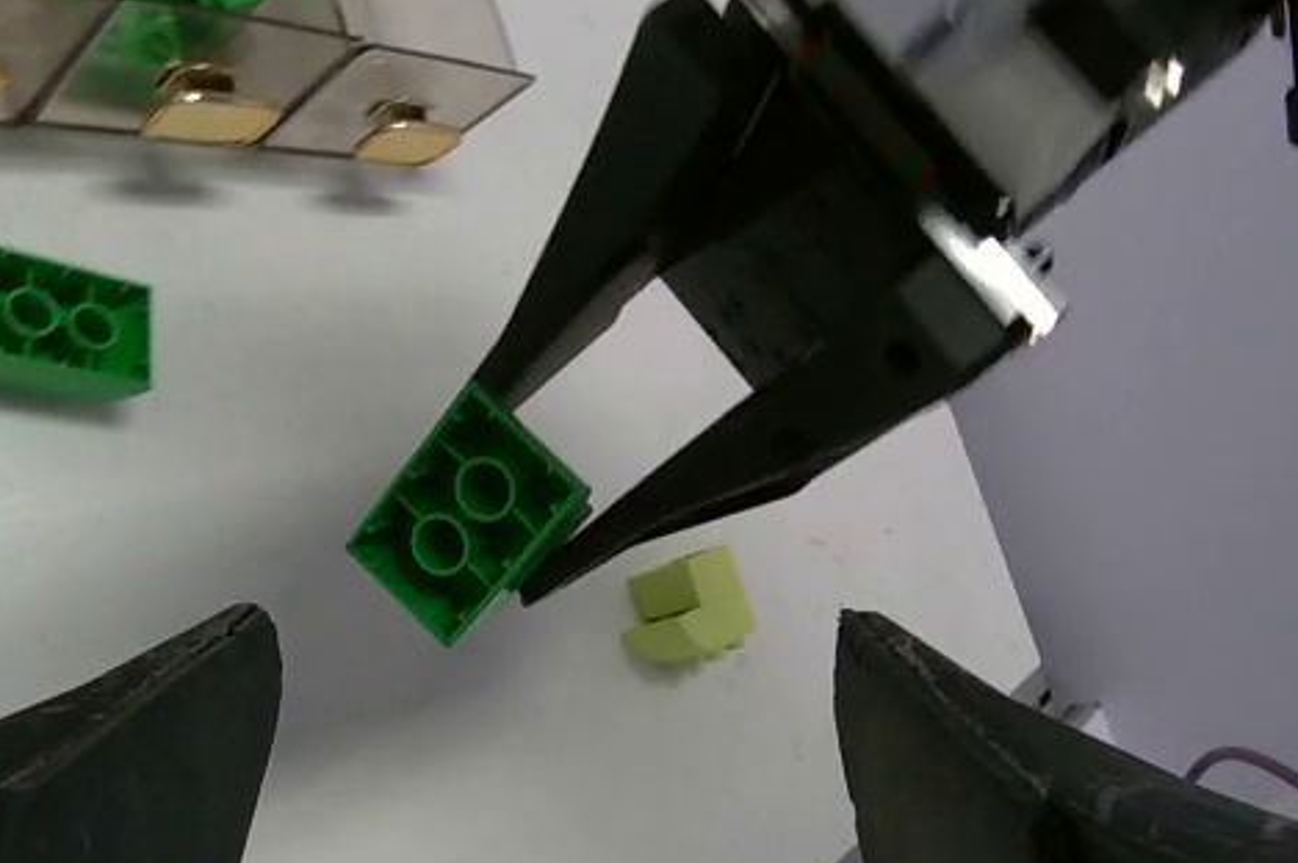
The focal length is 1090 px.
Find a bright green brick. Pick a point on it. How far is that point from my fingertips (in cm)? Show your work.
Where the fingertips would meet: at (551, 633), depth ≈ 14.9 cm
Bright green brick: at (42, 327), depth ≈ 28.8 cm
Forward = object depth - fingertip depth = 28.8 - 14.9 = 13.9 cm
Right of the fingertips ≈ -14.1 cm
Down from the fingertips ≈ -6.6 cm
Distance = √(forward² + right² + down²) = √(13.9² + (-14.1)² + (-6.6)²) = 20.9 cm
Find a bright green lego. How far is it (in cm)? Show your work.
Location: (480, 507)
Opposite edges: (411, 465), (524, 575)
Apparent span = √((524 - 411)² + (575 - 465)²) = 158 px
Real span ≈ 3.3 cm
Distance from the camera = focal length × real span / apparent span = 1090 × 3.3 / 158 = 22.8 cm
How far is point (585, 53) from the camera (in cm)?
54.5
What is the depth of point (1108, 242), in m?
0.72
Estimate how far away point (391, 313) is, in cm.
40.3
